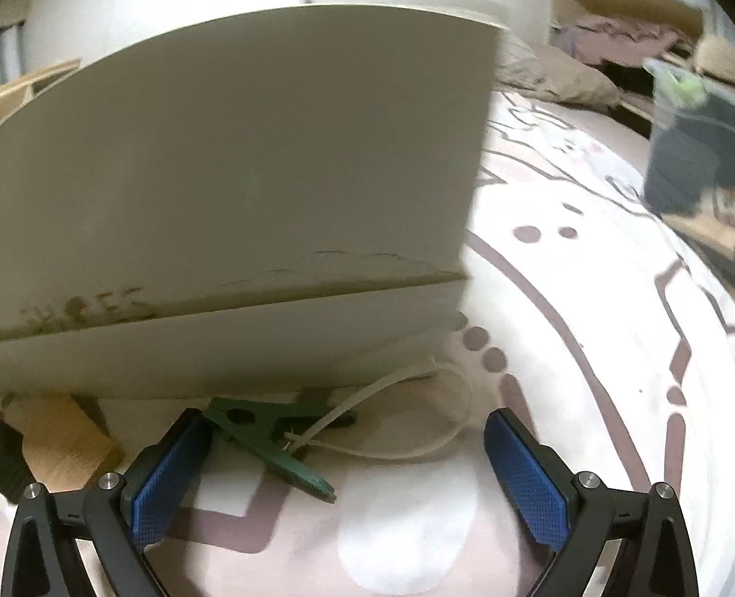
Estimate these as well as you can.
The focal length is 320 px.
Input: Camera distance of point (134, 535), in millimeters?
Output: Around 42 mm
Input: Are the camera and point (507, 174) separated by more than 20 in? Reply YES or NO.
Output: NO
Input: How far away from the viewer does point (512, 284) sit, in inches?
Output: Around 5.0 in
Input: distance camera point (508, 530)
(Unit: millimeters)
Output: Around 59 mm
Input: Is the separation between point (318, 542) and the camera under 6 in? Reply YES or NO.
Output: YES
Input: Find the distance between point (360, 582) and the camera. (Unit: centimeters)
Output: Around 5.1 cm
